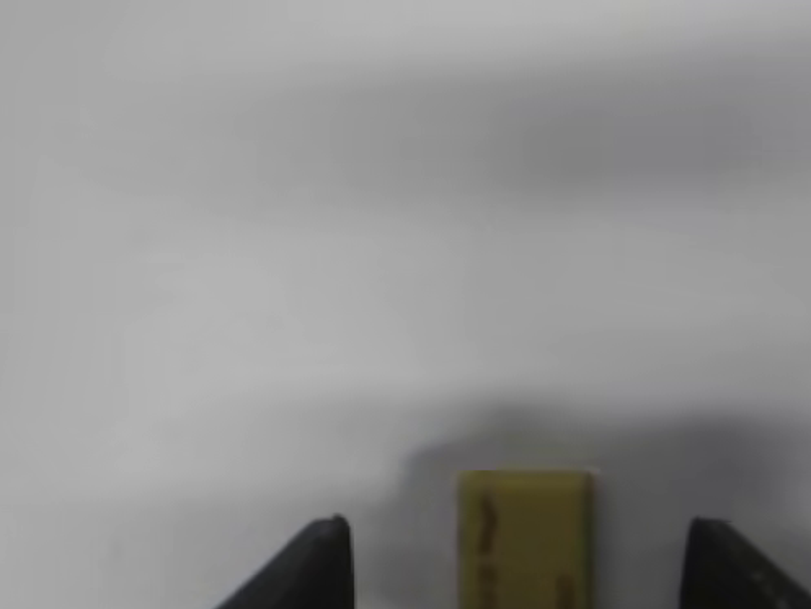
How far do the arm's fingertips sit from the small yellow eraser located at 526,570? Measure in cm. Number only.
1.0
